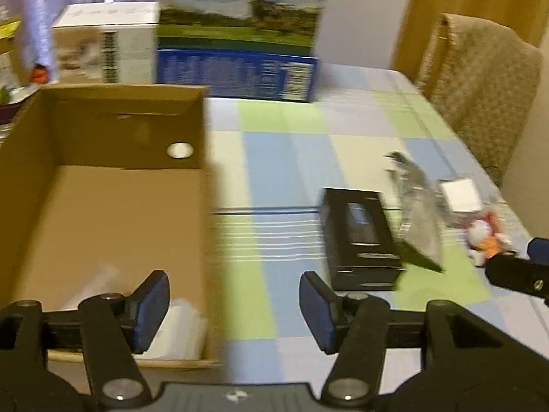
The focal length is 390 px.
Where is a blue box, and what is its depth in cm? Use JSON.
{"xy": [230, 73], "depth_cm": 64.7}
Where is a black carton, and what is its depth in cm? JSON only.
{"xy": [362, 250], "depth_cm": 39.4}
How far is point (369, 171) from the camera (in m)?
0.569
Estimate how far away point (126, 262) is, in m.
0.402
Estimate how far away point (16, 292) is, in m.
0.349
